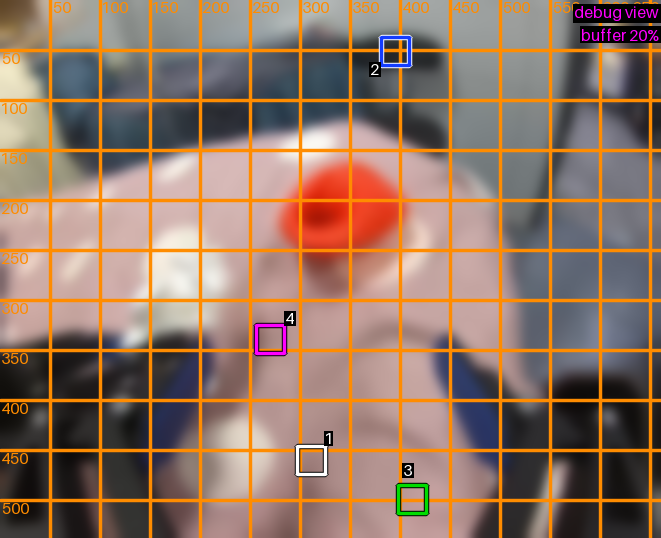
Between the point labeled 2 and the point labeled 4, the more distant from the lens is the point labeled 2.
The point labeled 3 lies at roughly 4.7 inches from the camera.
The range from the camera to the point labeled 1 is 6.3 inches.
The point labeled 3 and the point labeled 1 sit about 2.5 inches from each other.
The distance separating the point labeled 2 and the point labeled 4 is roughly 41.1 inches.
